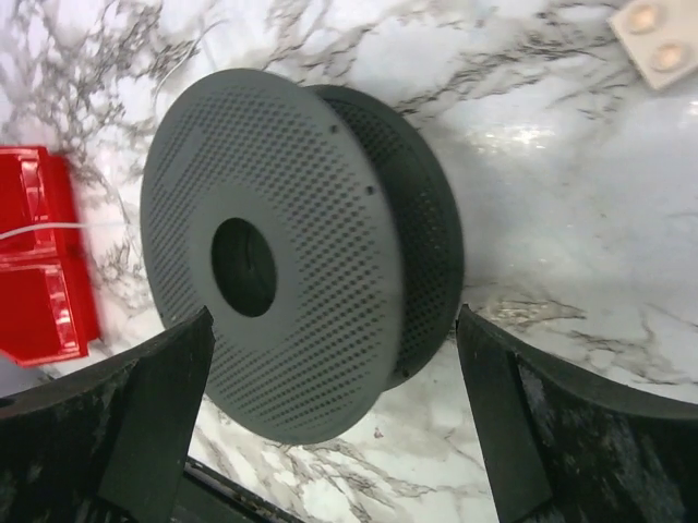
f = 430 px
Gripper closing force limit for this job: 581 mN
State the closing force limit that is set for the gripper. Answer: The gripper's closing force limit is 581 mN.
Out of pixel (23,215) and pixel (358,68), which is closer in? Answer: Pixel (358,68).
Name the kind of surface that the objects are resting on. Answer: A white and grey marble-patterned surface
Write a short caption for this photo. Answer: An empty dark grey spool sits between two black gripper fingers on a marbled surface.
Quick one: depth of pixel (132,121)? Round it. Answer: Approx. 39 centimetres.
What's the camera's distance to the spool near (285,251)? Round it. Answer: Approx. 20 centimetres.
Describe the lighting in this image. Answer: The scene is brightly lit, with a glossy reflection on the surface to the right.
